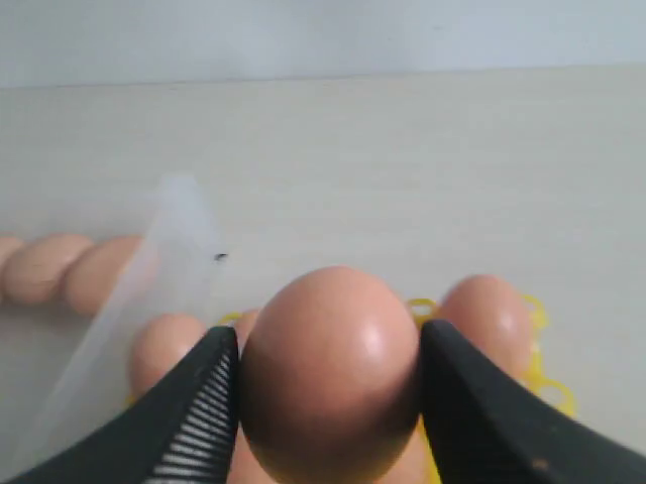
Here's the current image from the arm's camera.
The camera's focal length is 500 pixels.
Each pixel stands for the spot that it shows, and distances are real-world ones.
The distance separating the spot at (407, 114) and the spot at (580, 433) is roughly 37.8cm.
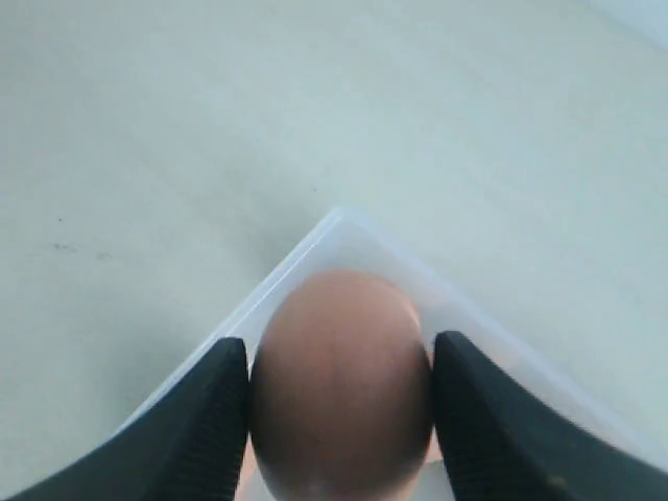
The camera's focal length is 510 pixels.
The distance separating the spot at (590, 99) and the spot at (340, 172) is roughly 15.8cm.
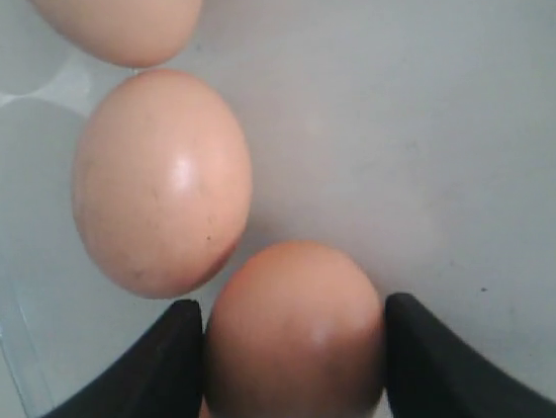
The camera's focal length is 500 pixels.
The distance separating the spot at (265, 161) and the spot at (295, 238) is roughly 2.4cm.
